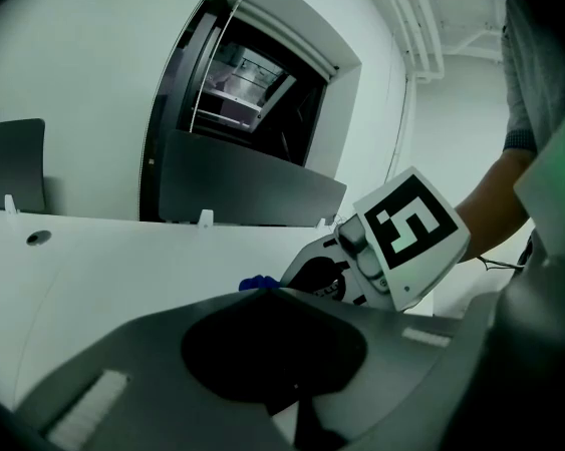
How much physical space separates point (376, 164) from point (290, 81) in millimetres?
1011

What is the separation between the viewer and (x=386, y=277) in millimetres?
93

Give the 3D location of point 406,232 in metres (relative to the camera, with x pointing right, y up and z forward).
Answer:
(0.086, -0.006, 0.090)

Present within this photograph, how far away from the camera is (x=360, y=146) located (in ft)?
2.88

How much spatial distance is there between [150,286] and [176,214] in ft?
0.74

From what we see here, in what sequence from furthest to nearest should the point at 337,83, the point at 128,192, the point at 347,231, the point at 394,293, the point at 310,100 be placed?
the point at 310,100 > the point at 337,83 > the point at 128,192 > the point at 347,231 > the point at 394,293

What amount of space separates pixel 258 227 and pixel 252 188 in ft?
0.52

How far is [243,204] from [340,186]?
0.53 metres

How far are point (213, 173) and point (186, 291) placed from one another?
0.981 ft

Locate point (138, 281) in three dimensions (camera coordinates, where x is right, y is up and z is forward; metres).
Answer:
(-0.237, -0.099, 0.186)

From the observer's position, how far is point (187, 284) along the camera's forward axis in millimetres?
229

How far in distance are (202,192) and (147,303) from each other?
11.83 inches

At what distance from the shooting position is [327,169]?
2.781 feet

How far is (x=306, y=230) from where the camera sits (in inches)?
27.81

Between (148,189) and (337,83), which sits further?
(337,83)

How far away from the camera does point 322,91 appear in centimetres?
78.6

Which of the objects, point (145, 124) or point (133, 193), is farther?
point (133, 193)

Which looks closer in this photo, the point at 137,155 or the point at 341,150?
the point at 137,155

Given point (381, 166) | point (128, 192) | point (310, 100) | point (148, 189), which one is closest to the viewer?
point (128, 192)

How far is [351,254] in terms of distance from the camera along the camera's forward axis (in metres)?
0.14

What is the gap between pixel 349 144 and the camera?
0.79m

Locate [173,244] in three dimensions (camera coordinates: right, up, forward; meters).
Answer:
(-0.257, -0.047, 0.308)

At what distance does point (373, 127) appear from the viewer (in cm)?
90.6
